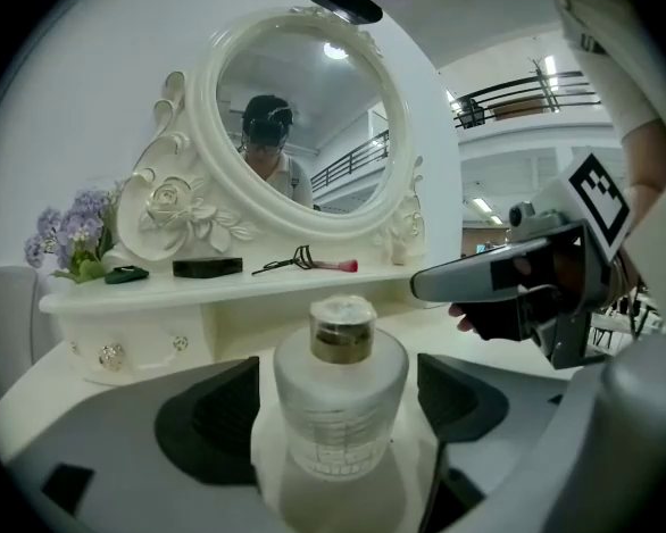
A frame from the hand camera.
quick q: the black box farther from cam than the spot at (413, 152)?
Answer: no
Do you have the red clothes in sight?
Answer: no
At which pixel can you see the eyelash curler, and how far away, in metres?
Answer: (307, 260), 0.253 metres
